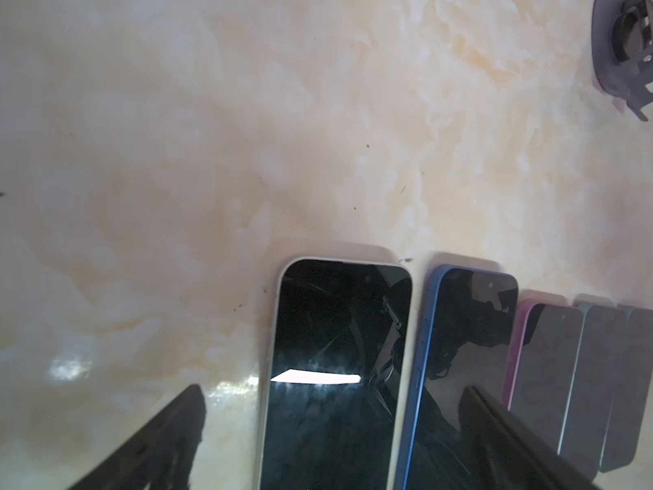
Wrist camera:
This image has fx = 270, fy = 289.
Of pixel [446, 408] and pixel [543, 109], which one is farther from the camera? Pixel [543, 109]
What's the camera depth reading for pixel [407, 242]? 0.153 m
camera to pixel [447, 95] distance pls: 0.157 m
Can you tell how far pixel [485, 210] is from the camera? 0.175 m
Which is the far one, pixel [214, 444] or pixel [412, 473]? Pixel [412, 473]
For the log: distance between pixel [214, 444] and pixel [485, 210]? 0.190 m
